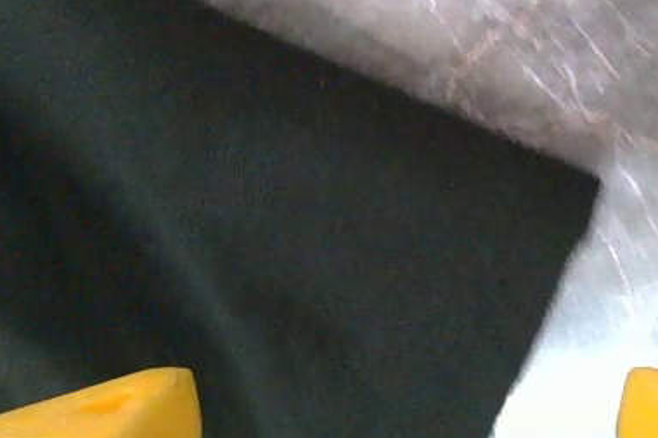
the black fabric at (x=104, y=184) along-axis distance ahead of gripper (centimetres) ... 5
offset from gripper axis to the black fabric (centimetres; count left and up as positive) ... (6, 0)
